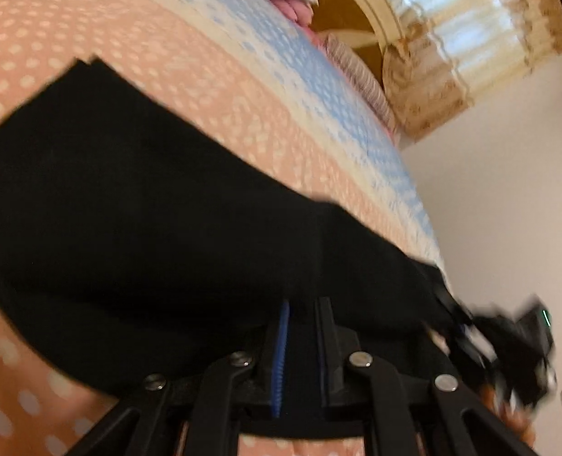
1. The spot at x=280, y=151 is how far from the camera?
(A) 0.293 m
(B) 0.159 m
(A)
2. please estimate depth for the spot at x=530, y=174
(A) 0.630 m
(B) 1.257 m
(B)
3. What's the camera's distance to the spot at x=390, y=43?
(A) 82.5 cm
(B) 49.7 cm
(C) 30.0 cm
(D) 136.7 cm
(D)
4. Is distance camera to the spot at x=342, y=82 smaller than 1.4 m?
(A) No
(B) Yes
(B)
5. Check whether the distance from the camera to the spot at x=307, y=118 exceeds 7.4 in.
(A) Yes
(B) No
(A)
